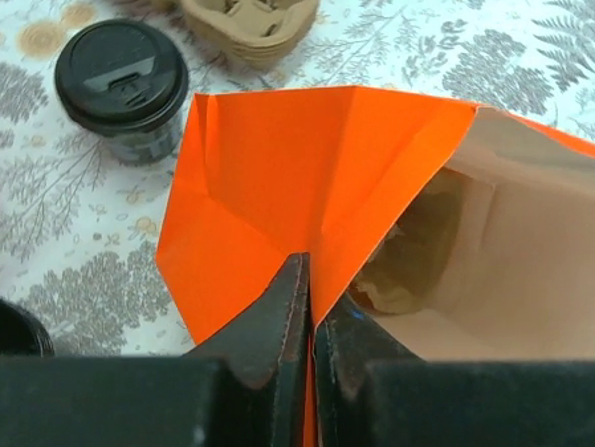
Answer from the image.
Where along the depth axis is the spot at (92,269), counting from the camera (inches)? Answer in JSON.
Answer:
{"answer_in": 16.2}
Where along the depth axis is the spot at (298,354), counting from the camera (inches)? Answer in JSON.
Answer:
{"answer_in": 3.3}
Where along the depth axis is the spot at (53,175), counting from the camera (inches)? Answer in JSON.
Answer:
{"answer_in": 17.0}
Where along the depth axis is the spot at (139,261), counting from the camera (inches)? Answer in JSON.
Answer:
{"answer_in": 16.4}
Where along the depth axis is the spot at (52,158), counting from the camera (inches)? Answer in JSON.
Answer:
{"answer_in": 17.2}
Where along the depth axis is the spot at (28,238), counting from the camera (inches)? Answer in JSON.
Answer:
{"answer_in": 16.3}
